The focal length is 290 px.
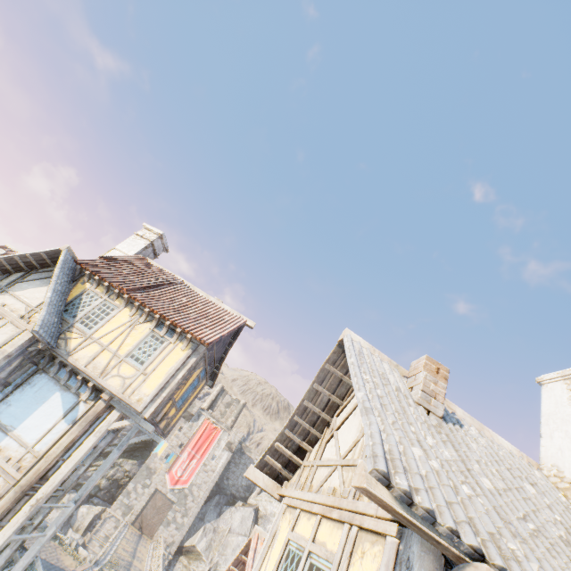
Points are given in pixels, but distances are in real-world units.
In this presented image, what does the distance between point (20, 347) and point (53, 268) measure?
3654 mm

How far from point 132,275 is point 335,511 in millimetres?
12492

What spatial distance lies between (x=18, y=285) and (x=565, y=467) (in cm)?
1718

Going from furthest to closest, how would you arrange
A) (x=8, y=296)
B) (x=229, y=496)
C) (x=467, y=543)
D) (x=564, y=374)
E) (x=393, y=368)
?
(x=229, y=496) → (x=8, y=296) → (x=564, y=374) → (x=393, y=368) → (x=467, y=543)

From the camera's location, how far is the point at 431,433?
434cm

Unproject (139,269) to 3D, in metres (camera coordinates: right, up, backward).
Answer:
(-7.12, 0.76, -13.94)

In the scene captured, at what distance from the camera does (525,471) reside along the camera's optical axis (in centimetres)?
535

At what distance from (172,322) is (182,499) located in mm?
36587

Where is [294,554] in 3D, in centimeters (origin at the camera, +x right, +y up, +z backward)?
(15, -417, -443)

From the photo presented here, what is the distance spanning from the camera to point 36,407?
9367mm

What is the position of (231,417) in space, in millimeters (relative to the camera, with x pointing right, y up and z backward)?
(-8874, -21635, -46938)

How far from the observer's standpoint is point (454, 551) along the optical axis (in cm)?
247

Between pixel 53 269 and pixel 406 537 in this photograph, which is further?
pixel 53 269

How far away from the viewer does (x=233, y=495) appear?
1587 inches

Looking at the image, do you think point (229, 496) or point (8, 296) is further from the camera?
point (229, 496)

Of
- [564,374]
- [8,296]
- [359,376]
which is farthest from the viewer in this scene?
[8,296]

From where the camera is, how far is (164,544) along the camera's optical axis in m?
33.2

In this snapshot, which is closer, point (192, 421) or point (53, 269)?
point (53, 269)

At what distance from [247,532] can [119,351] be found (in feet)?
125

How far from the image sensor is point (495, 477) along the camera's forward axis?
434 cm

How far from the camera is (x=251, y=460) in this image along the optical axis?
141 ft

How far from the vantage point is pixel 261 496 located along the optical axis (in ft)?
132

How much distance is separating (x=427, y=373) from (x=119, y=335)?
10.3 m
